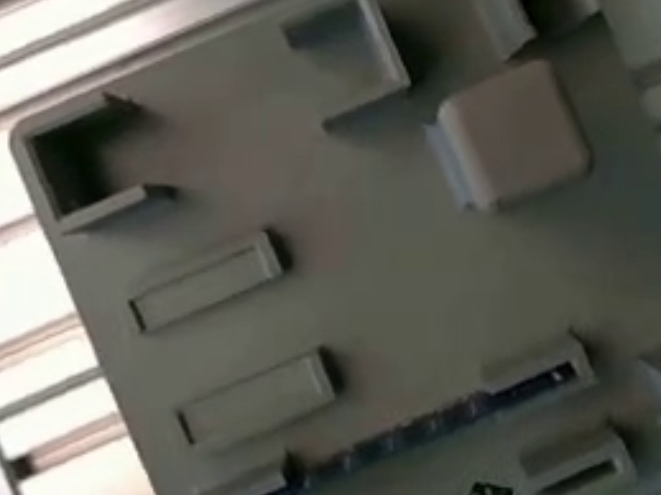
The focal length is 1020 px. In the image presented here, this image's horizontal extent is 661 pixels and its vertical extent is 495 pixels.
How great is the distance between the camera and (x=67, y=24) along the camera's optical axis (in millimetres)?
374

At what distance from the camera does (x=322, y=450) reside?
37.3 centimetres

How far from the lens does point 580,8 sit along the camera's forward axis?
33.3 cm

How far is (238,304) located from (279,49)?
0.306ft

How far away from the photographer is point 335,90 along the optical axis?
1.194 ft

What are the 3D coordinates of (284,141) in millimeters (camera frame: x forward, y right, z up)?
(366, -16, 39)

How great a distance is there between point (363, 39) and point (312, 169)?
0.165 feet

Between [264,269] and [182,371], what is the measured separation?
49 mm

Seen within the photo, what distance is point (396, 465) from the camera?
14.63 inches

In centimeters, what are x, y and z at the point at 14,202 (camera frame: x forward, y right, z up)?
(37.9, -11.6, 1.7)

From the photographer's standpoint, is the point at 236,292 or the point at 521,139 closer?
the point at 521,139

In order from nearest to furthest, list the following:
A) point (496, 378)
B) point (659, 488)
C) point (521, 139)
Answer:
1. point (521, 139)
2. point (496, 378)
3. point (659, 488)

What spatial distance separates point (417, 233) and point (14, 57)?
16.2 centimetres

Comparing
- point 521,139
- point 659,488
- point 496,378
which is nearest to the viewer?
point 521,139

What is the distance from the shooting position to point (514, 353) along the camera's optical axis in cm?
36.8

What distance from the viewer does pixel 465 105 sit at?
0.226 metres

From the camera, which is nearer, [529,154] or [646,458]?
[529,154]

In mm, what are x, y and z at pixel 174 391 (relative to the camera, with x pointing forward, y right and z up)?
(372, -55, -51)

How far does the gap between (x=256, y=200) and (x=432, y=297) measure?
2.85 inches

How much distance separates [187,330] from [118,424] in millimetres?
45

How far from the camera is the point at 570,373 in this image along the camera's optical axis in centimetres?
34.7

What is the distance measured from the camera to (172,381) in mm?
372

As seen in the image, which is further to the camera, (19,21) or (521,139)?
(19,21)
